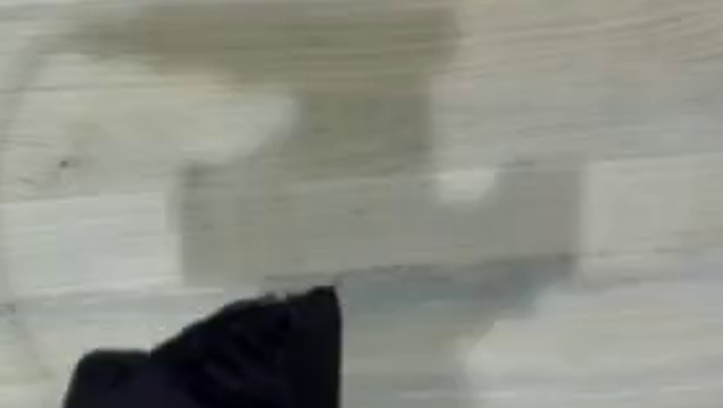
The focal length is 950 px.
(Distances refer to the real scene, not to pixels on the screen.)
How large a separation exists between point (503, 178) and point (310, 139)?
3.89 inches

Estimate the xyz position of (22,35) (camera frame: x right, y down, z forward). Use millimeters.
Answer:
(-160, -79, 447)

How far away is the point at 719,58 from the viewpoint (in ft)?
1.585

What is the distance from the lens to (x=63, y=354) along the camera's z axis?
466mm

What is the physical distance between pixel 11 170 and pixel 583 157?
0.282 metres

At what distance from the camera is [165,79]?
456 millimetres

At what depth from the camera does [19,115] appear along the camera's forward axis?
1.479ft

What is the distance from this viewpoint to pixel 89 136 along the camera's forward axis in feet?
1.494

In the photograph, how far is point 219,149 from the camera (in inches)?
18.19

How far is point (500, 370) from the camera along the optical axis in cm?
48.9

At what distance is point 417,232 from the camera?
0.477 metres

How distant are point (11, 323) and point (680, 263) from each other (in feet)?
1.114

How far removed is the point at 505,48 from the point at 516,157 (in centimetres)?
5.4

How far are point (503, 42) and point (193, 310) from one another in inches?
7.98

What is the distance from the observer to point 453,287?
482 millimetres

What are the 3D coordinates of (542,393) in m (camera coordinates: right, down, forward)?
(0.094, 0.099, 0.493)

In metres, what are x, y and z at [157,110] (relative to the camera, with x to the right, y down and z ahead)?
(-0.099, -0.045, 0.457)

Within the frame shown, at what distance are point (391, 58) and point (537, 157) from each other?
0.089 m
